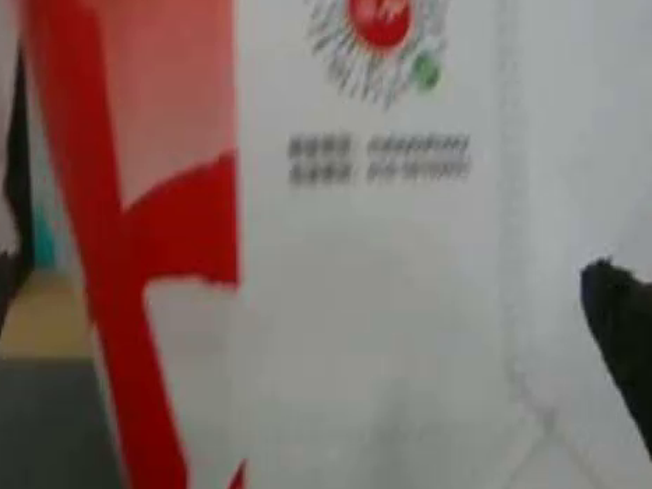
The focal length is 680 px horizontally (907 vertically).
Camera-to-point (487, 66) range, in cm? 21.9 cm.
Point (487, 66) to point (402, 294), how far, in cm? 5.8 cm.
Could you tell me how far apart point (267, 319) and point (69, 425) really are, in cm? 31.7 cm.
